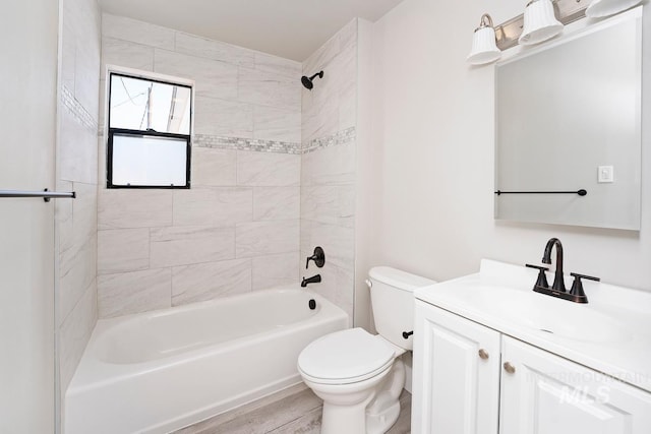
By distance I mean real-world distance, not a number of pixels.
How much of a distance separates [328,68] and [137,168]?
5.44ft

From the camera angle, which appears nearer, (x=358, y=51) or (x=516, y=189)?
(x=516, y=189)

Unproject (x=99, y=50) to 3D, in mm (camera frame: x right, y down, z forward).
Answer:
(-1492, -1100, 1860)

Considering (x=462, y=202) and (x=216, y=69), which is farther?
(x=216, y=69)

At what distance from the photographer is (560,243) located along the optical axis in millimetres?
1106

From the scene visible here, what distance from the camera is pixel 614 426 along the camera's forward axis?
0.65 meters

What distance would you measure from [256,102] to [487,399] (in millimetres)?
2498

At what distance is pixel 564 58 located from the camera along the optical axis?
1122mm

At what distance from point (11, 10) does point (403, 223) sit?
187 cm

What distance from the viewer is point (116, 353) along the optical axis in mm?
1779

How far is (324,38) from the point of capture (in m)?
2.24

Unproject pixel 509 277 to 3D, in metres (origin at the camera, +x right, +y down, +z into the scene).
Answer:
(0.81, 0.27, 1.25)

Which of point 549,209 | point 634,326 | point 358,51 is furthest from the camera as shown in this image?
point 358,51

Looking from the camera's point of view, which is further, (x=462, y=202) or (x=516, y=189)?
(x=462, y=202)

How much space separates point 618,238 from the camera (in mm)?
1006

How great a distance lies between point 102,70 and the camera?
1.91 m

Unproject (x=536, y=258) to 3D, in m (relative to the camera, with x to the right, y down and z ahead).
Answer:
(0.92, 0.18, 1.22)

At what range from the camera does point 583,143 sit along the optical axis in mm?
1079

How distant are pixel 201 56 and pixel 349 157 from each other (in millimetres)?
1436

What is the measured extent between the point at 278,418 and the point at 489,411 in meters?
1.23

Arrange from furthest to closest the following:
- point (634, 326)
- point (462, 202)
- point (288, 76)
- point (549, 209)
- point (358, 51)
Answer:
1. point (288, 76)
2. point (358, 51)
3. point (462, 202)
4. point (549, 209)
5. point (634, 326)

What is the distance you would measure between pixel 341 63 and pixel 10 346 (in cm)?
226

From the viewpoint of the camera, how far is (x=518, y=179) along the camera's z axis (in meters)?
1.28
